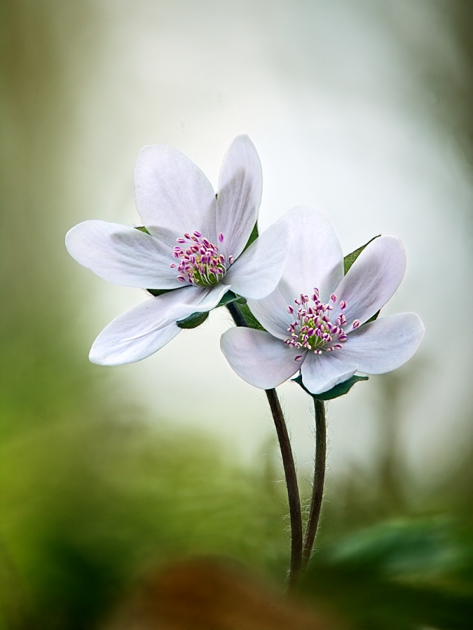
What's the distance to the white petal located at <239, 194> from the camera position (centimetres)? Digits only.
11.2
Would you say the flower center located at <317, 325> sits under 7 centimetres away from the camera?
nope
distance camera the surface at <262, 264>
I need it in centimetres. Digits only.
10.7
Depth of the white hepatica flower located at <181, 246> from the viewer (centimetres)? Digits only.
11.7
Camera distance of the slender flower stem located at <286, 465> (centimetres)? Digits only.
11.3
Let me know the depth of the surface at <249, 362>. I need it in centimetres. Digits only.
10.6
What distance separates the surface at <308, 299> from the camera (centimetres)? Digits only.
11.5
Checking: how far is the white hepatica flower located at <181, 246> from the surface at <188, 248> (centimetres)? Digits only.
0.3
